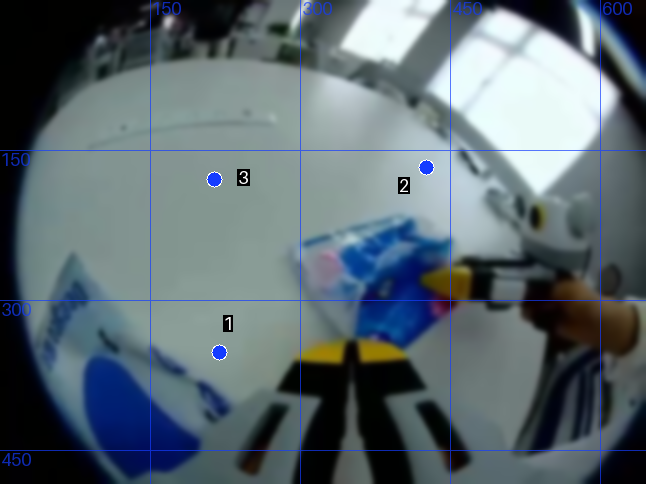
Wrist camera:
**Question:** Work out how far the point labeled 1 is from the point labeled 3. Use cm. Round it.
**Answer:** 15cm

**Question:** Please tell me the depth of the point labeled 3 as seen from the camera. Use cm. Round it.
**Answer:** 16cm

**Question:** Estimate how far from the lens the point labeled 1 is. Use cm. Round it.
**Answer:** 10cm

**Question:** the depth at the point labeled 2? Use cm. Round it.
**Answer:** 42cm

